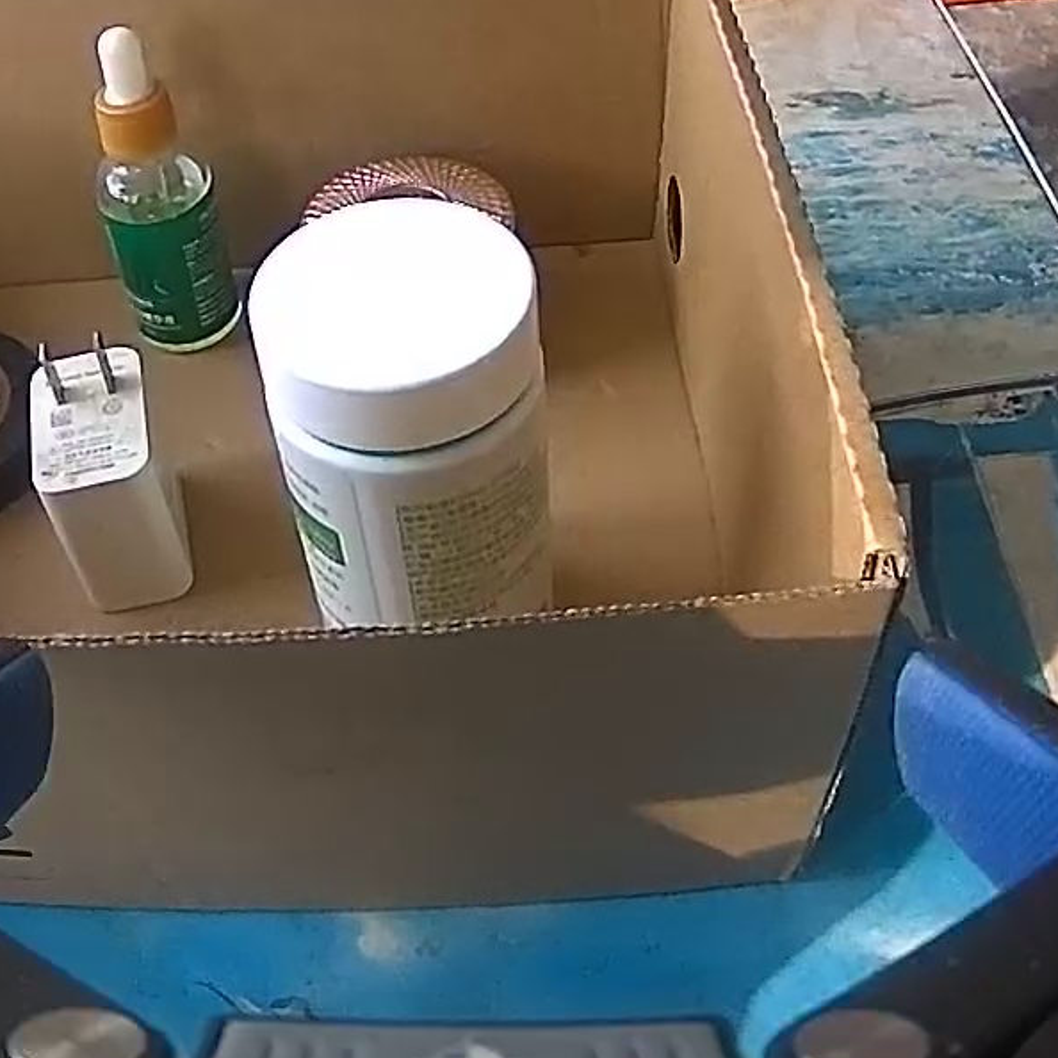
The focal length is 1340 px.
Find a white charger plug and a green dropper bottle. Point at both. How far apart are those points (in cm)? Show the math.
White charger plug: pixel (105, 494), depth: about 29.8 cm
Green dropper bottle: pixel (159, 207), depth: about 36.3 cm
Offset in the image plane: about 7.2 cm
Depth offset = 36.3 - 29.8 = 6.5 cm
Distance = sqrt(offset in the image plane^2 + depth offset^2) = sqrt(7.2^2 + 6.5^2) = 9.7 cm
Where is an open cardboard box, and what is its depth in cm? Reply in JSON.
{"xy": [781, 252], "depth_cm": 24.8}
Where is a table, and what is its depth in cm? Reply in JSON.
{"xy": [987, 216], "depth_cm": 42.1}
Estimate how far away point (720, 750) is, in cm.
21.6
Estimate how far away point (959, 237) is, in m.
0.414
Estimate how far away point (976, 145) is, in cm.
45.1
